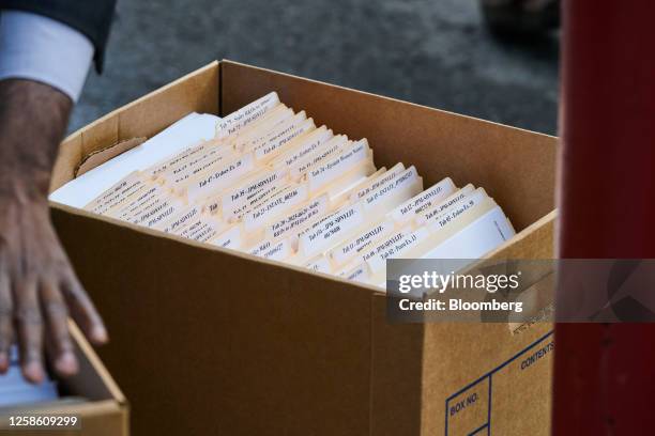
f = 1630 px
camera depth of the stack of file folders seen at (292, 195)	1.21 m
